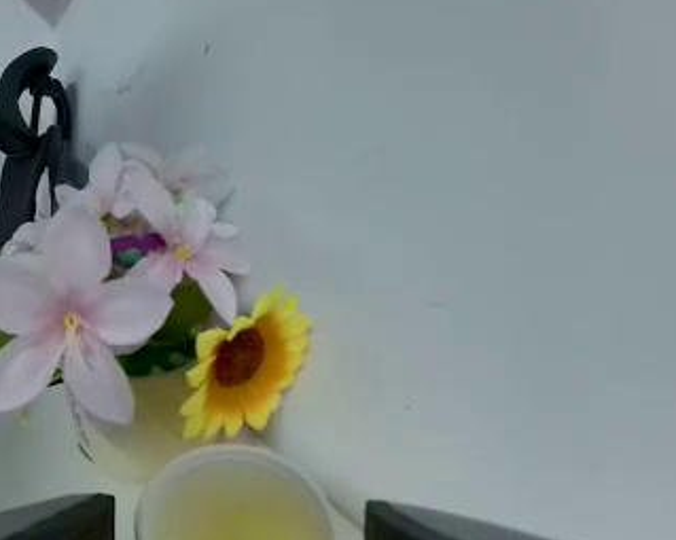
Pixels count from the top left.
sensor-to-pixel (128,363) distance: 14cm
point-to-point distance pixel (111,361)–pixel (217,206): 16cm
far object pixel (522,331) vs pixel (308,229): pixel (308,229)
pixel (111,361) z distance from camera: 8cm
